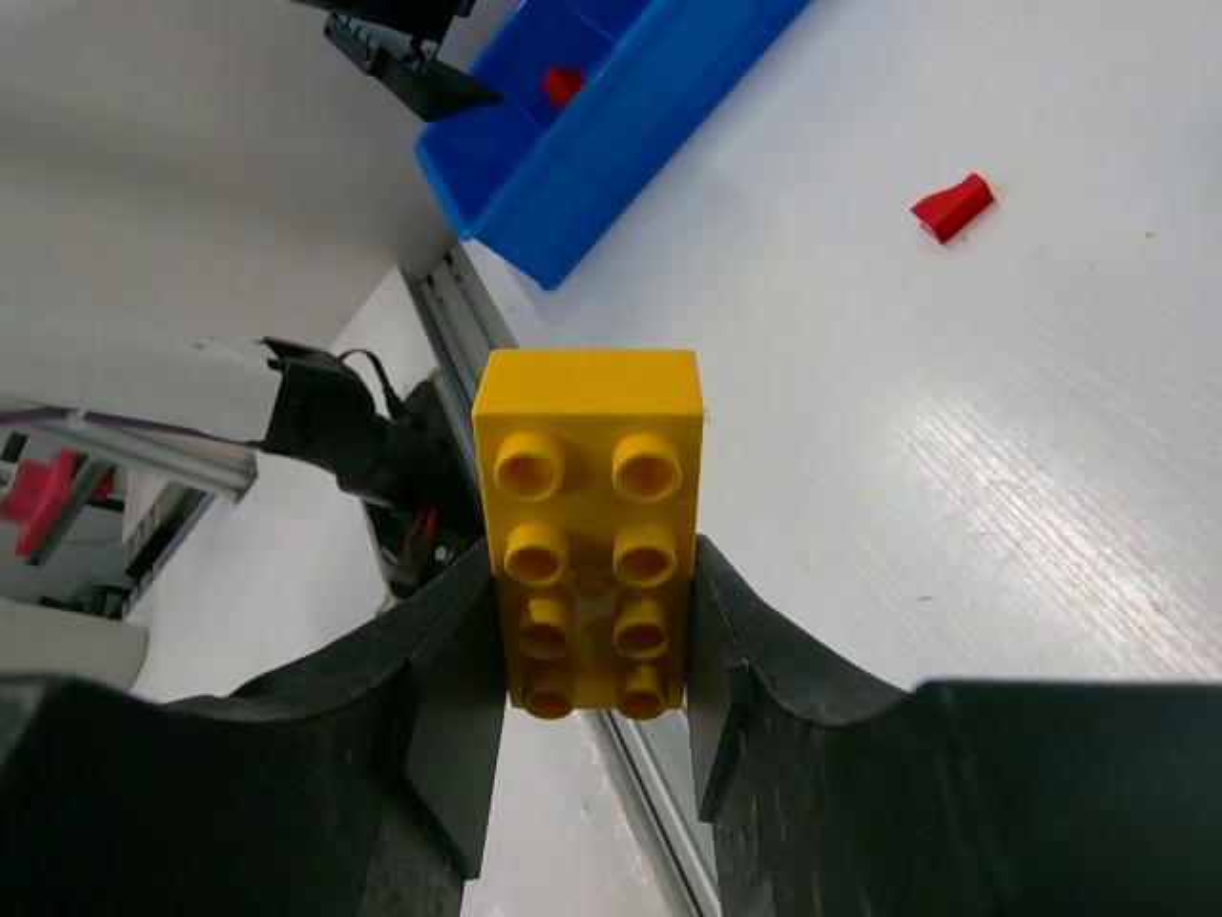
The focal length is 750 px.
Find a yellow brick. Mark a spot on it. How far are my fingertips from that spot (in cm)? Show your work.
Where the fingertips would meet: at (598, 549), depth ≈ 14.9 cm
Yellow brick: at (589, 535), depth ≈ 11.2 cm
Forward = object depth - fingertip depth = 11.2 - 14.9 = -3.7 cm
Right of the fingertips ≈ 0.0 cm
Down from the fingertips ≈ -0.7 cm
Total distance = sqrt(forward^2 + right^2 + down^2) = sqrt((-3.7)^2 + 0.0^2 + (-0.7)^2) = 3.8 cm
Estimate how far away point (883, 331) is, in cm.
37.7
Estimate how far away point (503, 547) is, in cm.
11.5
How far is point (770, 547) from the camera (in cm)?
37.4
